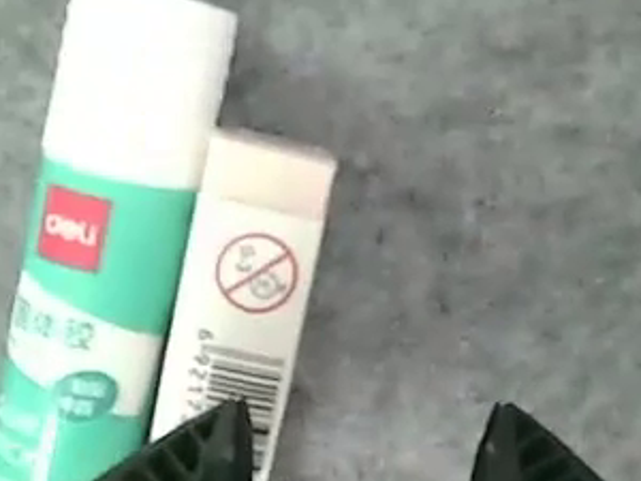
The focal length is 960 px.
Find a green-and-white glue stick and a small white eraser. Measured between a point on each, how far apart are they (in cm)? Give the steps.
Green-and-white glue stick: pixel (103, 274), depth ~ 12.4 cm
Small white eraser: pixel (251, 332), depth ~ 13.0 cm
Gap across the image ~ 2.0 cm
Depth gap = 13.0 - 12.4 = 0.6 cm
Distance = sqrt(gap across the image**2 + depth gap**2) = sqrt(2.0**2 + 0.6**2) = 2.1 cm
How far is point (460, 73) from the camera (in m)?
0.135
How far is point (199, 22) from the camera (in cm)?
12.2
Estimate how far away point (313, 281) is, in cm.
14.1
